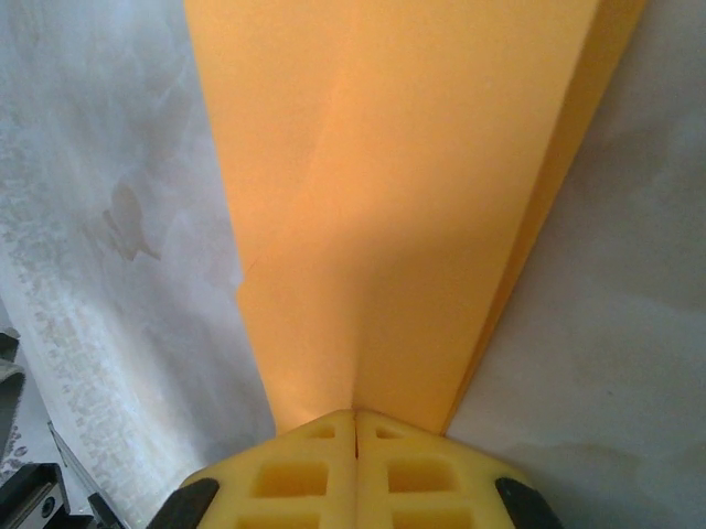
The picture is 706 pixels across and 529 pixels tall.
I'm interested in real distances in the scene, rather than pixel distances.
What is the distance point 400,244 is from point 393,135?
16mm

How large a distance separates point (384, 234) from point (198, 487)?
0.05 metres

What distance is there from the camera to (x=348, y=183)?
0.07 metres

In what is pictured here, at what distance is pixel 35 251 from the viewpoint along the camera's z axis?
287 mm

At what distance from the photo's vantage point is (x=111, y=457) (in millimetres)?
338

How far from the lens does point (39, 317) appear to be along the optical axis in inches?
14.70

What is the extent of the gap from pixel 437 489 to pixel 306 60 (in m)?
0.07

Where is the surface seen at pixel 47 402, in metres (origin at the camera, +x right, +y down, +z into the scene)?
(-0.391, 0.171, 0.550)

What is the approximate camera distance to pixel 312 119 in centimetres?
7.2

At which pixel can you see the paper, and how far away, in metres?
(386, 198), 0.066 metres

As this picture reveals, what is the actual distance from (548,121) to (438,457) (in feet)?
0.17

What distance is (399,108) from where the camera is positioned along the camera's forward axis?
0.197 feet

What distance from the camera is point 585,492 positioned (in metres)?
0.06

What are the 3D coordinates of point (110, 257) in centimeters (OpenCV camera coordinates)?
(-9.9, -0.5, 17.7)

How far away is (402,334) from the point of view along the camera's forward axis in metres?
0.07

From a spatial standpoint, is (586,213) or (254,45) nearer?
(586,213)

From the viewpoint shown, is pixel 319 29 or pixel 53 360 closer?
pixel 319 29

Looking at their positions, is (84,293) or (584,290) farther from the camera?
(84,293)
